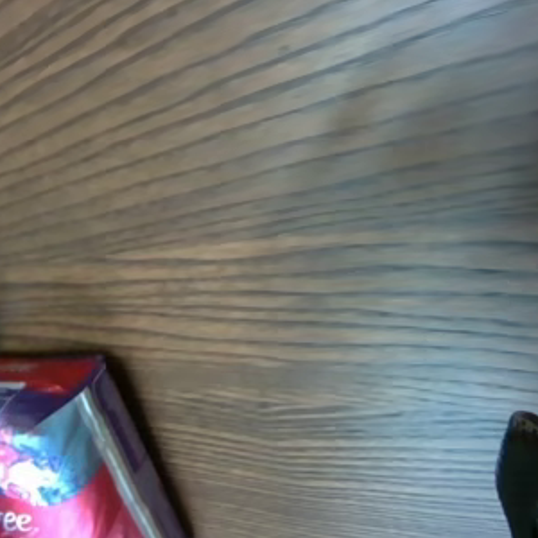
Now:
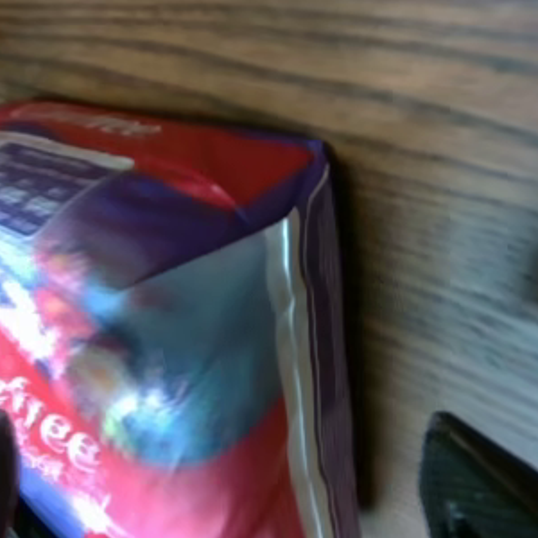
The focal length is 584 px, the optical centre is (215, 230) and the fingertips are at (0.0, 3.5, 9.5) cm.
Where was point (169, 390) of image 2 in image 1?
[52, 468]
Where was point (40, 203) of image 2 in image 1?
out of view
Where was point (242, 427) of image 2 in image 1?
[87, 477]
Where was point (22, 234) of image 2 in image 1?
out of view
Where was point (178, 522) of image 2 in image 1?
[73, 531]
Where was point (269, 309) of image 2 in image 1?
[85, 426]
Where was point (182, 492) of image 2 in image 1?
[70, 513]
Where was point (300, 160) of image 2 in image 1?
[91, 366]
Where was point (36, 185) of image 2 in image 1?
out of view
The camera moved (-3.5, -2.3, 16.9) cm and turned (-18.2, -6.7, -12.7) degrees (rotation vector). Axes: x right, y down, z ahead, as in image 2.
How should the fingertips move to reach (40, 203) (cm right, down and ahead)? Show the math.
Same point in image 1: out of view, so can't triangulate
Estimated depth ≈ 10.3 cm
Right of the camera = (x − centre x) × depth / focal length = (40 − 215) × 10.3 / 584 = -3.1 cm
Down from the camera = (y − centre y) × depth / focal length = (203 − 230) × 10.3 / 584 = -0.5 cm
Offset = (right, down, depth) − fingertips = (-3.1, -0.5, 10.3) − (0.0, 3.5, 9.5) = (-3.1, -4.0, 0.8) cm
Between the fingers? no
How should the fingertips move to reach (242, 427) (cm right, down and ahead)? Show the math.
Same point in image 1: (87, 477)
Lens distortion: small
Without the rotation = (87, 477) rotated by (18.2, 6.7, 12.7) degrees = (137, 253)
Parallax in y = 253 − 427 = -174 px
Pixels from centre = 253 − 230 = 23 px
Depth = (focal length × move down − pixels from centre × move ahead) / parallax = (584 × (-2.3) − 23 × 16.9) / (-174) = (-1343.2 − 388.7) / (-174) = -1731.9 / (-174) = 10.0 cm
Right of the camera = (x − centre x) × depth / focal length = (242 − 215) × 10.0 / 584 = 0.5 cm
Down from the camera = (y − centre y) × depth / focal length = (427 − 230) × 10.0 / 584 = 3.4 cm
Offset = (right, down, depth) − fingertips = (0.5, 3.4, 10.0) − (0.0, 3.5, 9.5) = (0.5, -0.1, 0.5) cm
Between the fingers? yes
